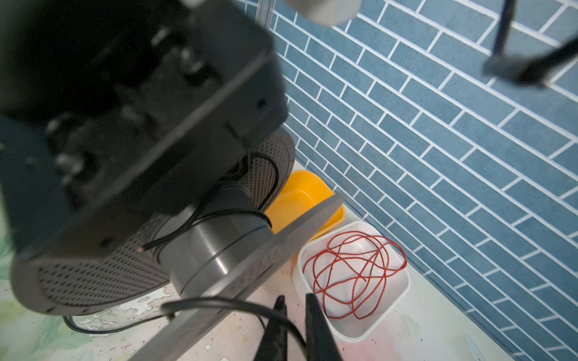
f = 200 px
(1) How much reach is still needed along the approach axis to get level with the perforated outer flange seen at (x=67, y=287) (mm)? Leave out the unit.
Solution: 20
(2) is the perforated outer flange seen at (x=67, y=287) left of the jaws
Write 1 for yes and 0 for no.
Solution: 1
